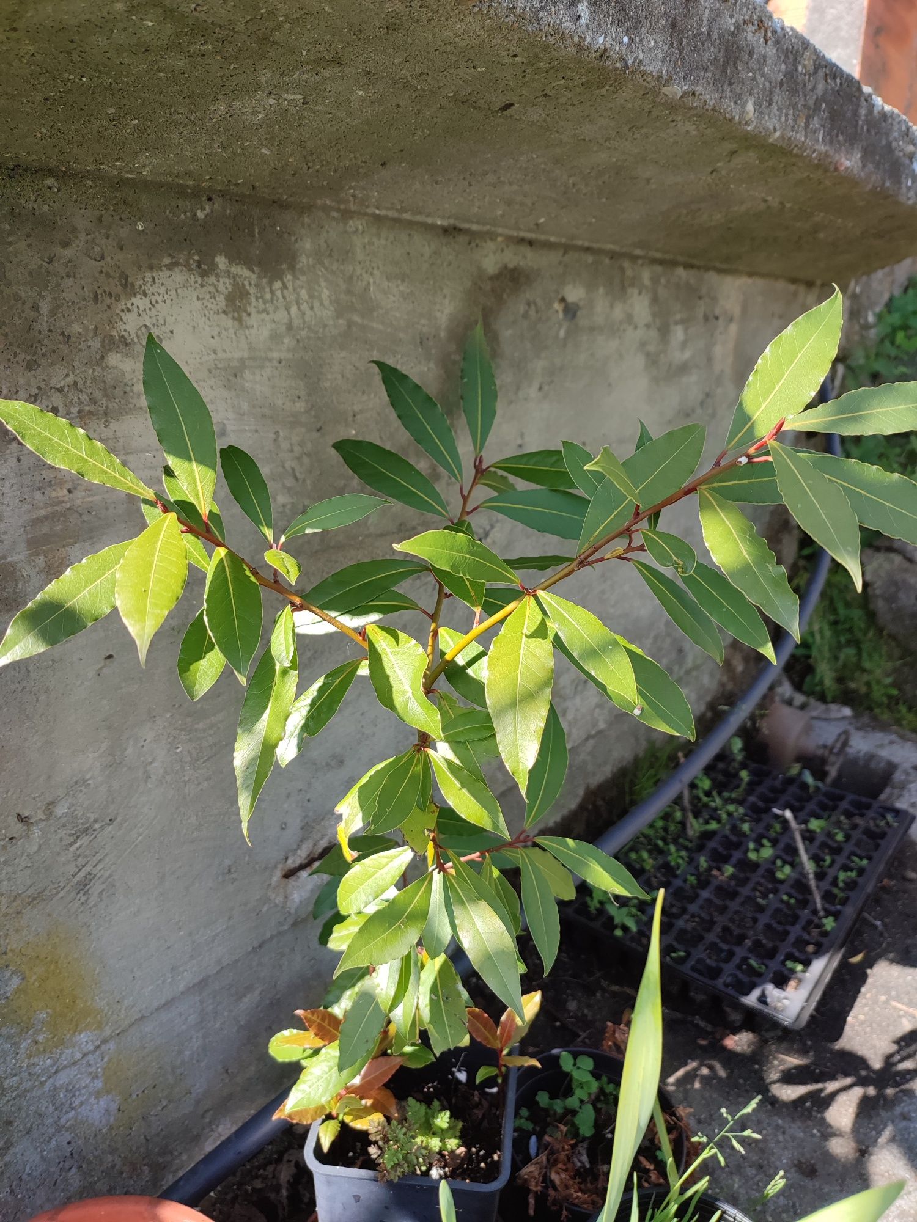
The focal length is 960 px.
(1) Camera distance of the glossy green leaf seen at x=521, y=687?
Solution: Somewhere near 397 millimeters.
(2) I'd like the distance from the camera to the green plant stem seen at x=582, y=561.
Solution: Estimated at 429 millimeters.
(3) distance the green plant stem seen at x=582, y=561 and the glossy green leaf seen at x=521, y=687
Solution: Roughly 70 millimeters in a straight line.
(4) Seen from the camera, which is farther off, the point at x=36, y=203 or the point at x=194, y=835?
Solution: The point at x=194, y=835, I'd say.
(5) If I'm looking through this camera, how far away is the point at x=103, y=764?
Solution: The point at x=103, y=764 sits about 571 millimeters away.
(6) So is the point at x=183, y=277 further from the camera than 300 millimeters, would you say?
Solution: yes
